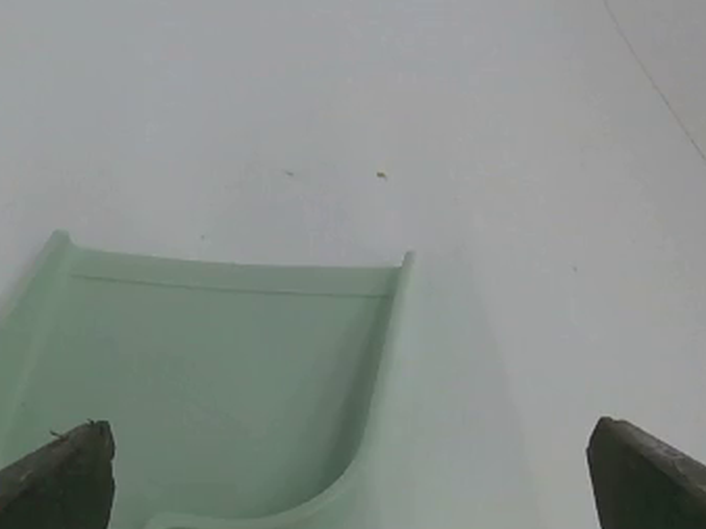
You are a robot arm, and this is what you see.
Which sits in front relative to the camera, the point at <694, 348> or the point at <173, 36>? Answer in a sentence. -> The point at <694, 348> is in front.
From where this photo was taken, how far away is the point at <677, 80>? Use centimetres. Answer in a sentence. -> The point at <677, 80> sits about 37.9 cm away.
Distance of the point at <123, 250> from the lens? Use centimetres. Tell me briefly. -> Maybe 32.8 cm.
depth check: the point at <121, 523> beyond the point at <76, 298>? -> nope
